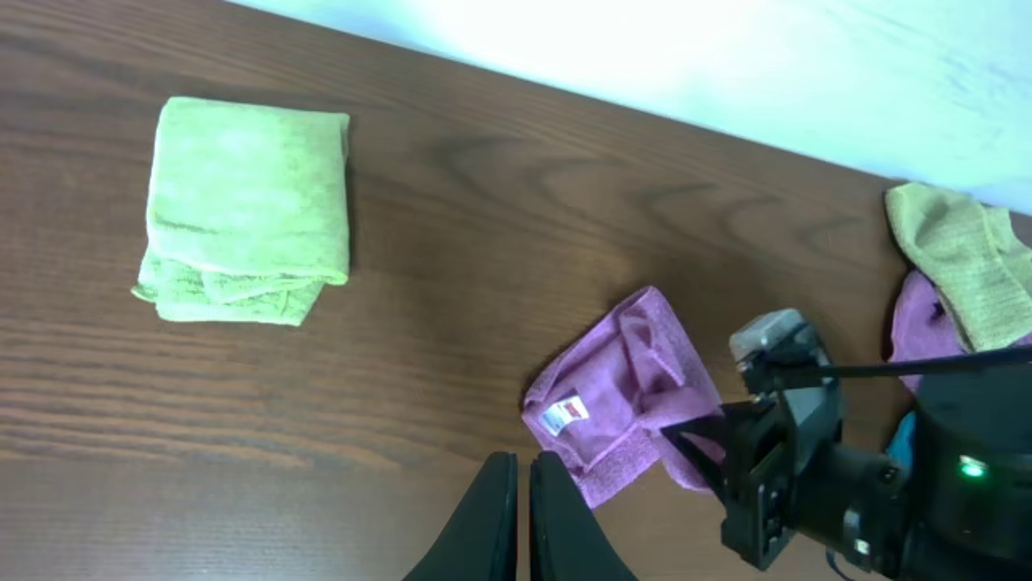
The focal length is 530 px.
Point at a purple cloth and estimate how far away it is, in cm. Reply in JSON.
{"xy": [926, 339], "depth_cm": 56.4}
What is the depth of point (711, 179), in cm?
54.4
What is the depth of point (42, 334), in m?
0.322
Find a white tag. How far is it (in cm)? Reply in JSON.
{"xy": [568, 410], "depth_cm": 41.5}
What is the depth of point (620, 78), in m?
0.516
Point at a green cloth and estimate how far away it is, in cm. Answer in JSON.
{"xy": [245, 255], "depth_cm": 34.3}
